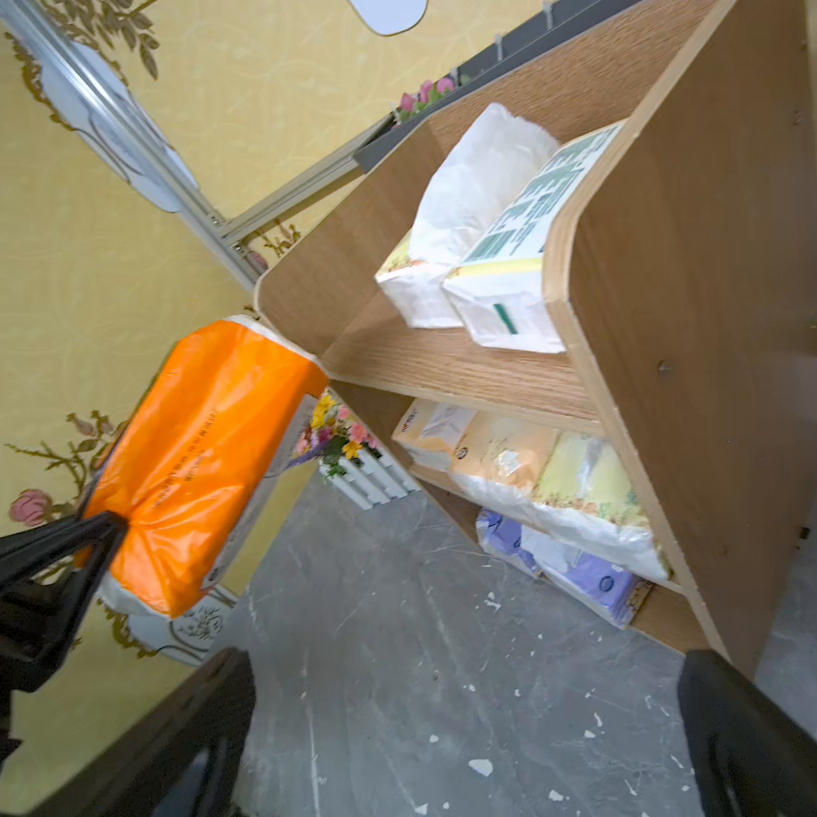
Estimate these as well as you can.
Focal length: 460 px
Placing cropped thumbnails of the cream tissue pack @ <505, 146> and the orange pack @ <223, 412> side by side in their original left-to-right order, which would be at the right end, the orange pack @ <223, 412> or the cream tissue pack @ <505, 146>?
A: the cream tissue pack
B: the orange pack
Answer: A
If you read the image row by row starting at the top edge, which of the orange pack @ <223, 412> or the cream tissue pack @ <505, 146> comes up first?
A: the cream tissue pack
B: the orange pack
Answer: A
In pixel coordinates, is x of the orange pack @ <223, 412> minus x of the cream tissue pack @ <505, 146> negative or positive?
A: negative
B: positive
Answer: A
